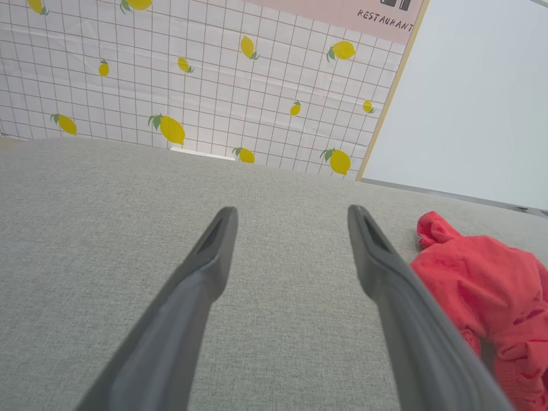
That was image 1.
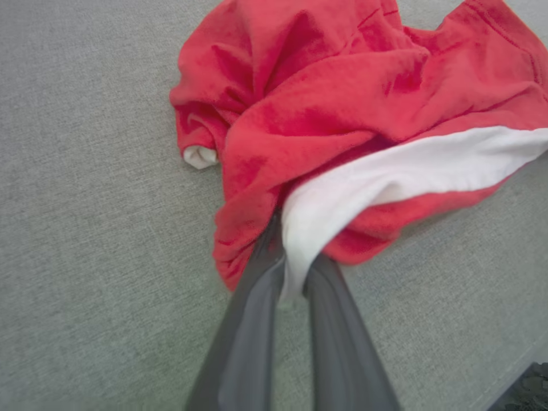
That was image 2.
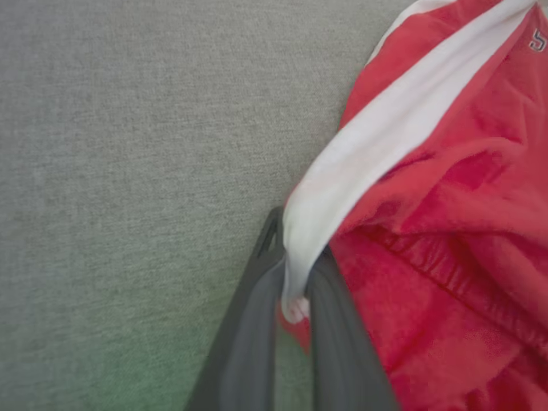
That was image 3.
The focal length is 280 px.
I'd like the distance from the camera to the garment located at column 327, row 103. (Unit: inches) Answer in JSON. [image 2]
{"estimate_in": 4.2}
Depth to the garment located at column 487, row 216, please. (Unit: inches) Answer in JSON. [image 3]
{"estimate_in": 4.2}
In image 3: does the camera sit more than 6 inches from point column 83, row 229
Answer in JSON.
{"estimate": false}
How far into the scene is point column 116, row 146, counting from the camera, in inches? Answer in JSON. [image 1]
{"estimate_in": 17.2}
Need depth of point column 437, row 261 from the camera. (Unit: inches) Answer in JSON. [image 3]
{"estimate_in": 4.4}
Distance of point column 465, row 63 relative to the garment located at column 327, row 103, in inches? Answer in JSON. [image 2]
{"estimate_in": 6.0}
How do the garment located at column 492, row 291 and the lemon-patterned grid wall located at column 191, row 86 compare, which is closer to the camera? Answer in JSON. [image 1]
{"estimate": "garment"}
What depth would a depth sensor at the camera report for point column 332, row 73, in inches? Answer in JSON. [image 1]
{"estimate_in": 33.0}
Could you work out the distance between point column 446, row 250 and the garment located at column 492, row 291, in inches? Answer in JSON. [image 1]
{"estimate_in": 2.0}
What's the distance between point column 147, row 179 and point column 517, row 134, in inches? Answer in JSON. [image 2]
{"estimate_in": 8.7}
